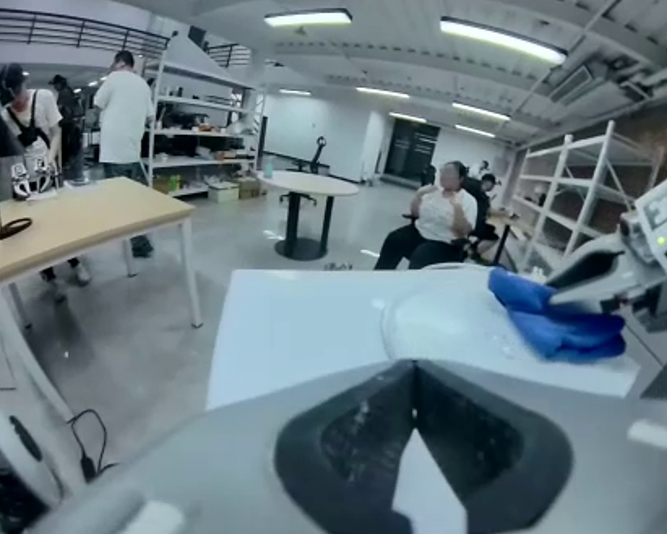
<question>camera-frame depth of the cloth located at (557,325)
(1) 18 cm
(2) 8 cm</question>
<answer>1</answer>
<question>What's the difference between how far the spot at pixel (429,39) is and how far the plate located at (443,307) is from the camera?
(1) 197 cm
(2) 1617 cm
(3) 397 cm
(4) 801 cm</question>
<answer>1</answer>
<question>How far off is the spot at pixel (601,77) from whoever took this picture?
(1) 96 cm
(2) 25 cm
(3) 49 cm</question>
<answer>1</answer>
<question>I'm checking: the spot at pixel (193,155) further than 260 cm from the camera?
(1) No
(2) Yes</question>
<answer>2</answer>
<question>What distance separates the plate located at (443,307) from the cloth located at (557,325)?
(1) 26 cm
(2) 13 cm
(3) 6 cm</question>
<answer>2</answer>
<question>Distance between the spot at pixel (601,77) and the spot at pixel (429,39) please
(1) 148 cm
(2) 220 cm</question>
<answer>2</answer>
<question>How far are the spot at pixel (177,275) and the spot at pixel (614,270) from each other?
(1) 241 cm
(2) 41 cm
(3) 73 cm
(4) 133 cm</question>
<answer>1</answer>
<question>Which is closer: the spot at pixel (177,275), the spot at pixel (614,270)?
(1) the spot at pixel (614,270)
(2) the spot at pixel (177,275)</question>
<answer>1</answer>
